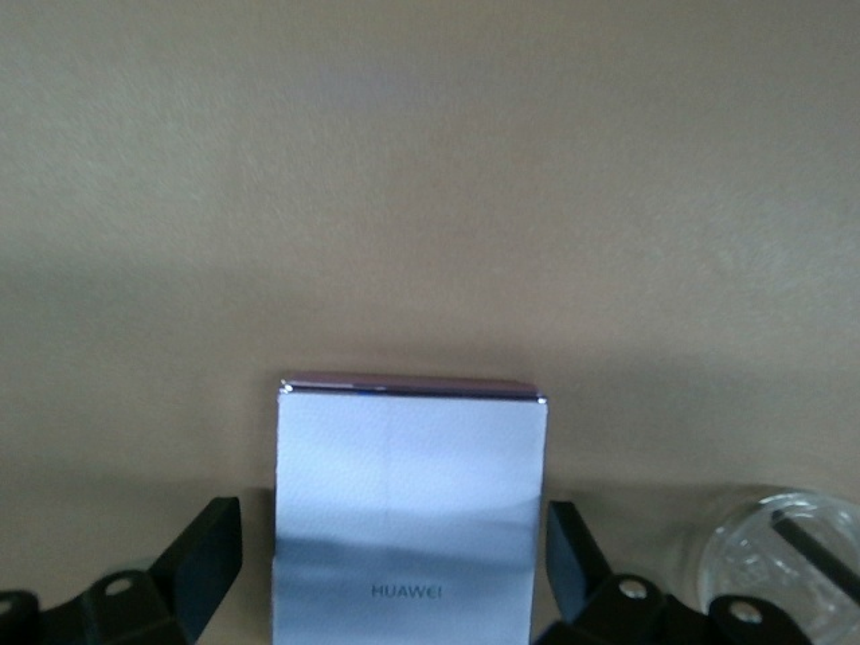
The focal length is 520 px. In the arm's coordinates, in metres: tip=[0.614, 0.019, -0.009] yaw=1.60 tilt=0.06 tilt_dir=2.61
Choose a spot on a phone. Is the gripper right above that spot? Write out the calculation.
Phone: at (410, 499)
Going straight down, the gripper lands at: (399, 513)
Error right in the picture ≈ 0.003 m
Error up in the picture ≈ 0.011 m
Picture right, in the arm's axes = (cos(yaw), sin(yaw)) = (cos(1.60), sin(1.60)) = (-0.029, 1.000)
Picture up, in the arm's axes = (-sin(yaw), cos(yaw)) = (-1.000, -0.029)
Move = error right × picture right + error up × picture up = 0.003 × (-0.029, 1.000) + 0.011 × (-1.000, -0.029) = (-0.011, 0.003) m
New position = tip + move = (0.614, 0.019) + (-0.011, 0.003) = (0.603, 0.022) m
Distance to move = √((-0.011)² + 0.003²) = 0.011 m
Lined up (within 0.02 m)? 0.011 < 0.02, so yes
